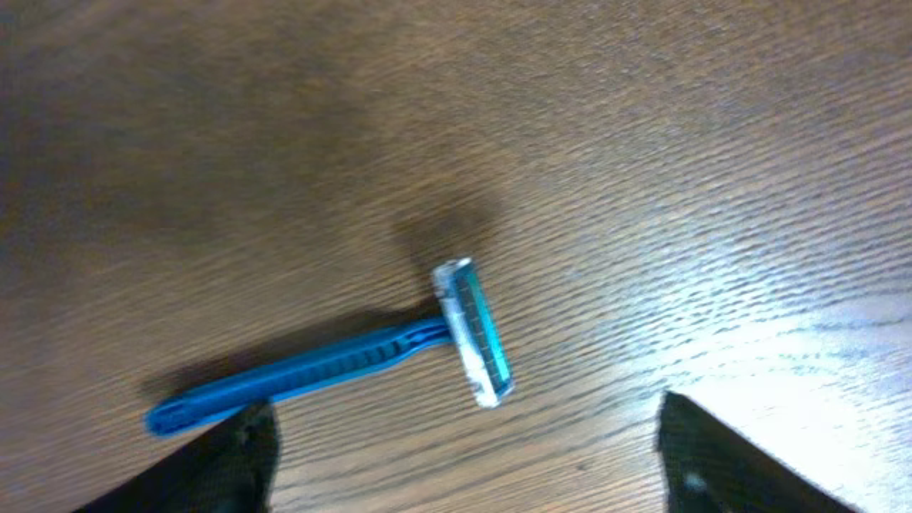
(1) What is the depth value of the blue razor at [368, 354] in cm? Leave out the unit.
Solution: 14.1
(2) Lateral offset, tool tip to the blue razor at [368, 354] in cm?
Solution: 2.6 to the left
